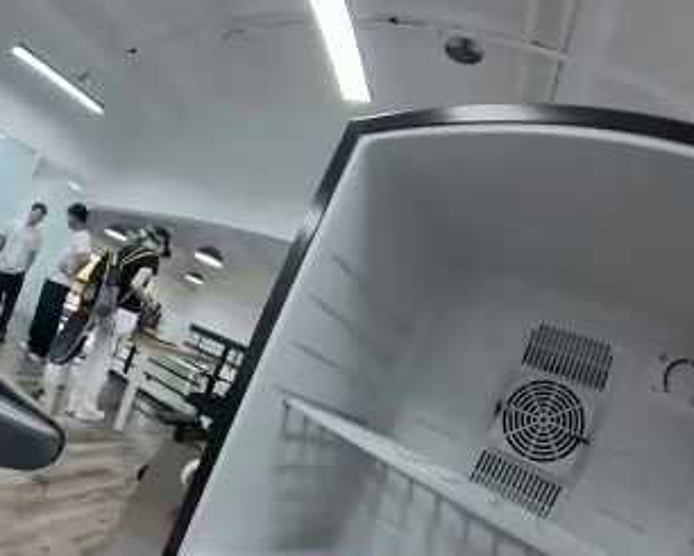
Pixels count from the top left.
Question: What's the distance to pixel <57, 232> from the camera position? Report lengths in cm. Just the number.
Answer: 359.4

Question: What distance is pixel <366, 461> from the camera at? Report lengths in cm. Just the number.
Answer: 37.2

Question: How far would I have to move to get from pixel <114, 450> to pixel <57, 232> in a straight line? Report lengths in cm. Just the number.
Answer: 336.4

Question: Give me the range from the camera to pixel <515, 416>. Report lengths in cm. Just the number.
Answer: 33.2

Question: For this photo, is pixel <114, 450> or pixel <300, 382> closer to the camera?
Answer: pixel <300, 382>

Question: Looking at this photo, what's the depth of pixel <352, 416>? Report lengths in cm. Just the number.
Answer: 35.1

